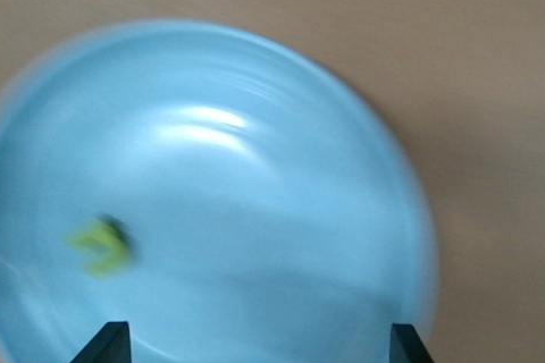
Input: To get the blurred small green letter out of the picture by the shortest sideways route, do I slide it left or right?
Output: Left
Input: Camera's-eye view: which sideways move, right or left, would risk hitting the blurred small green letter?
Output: Left
